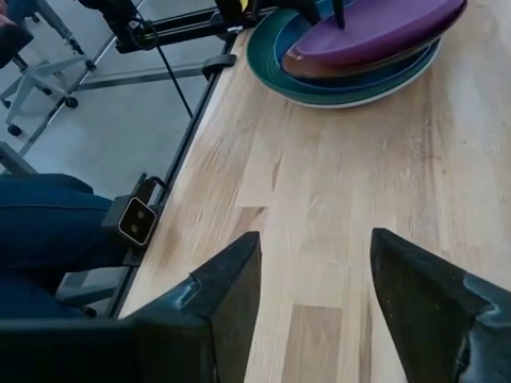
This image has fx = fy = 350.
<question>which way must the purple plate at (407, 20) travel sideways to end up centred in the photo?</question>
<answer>left</answer>
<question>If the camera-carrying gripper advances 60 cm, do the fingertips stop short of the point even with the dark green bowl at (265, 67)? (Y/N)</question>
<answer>N.</answer>
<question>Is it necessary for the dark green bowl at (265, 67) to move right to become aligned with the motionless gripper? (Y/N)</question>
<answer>Y.</answer>
